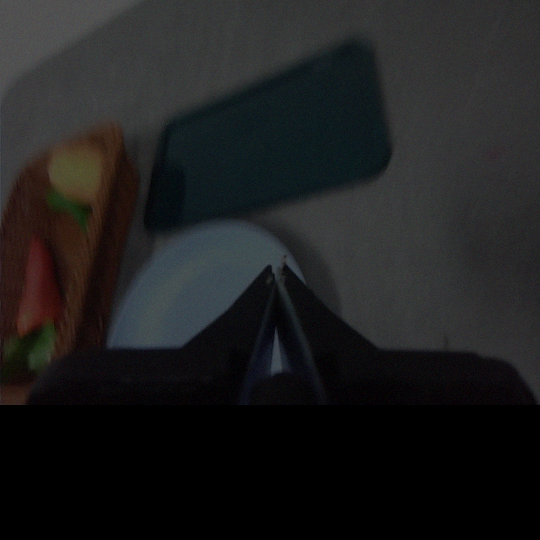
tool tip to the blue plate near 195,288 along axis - 19.0cm
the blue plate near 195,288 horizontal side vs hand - Left
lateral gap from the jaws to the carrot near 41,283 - 26.4cm left
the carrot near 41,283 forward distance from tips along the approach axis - 26.3cm
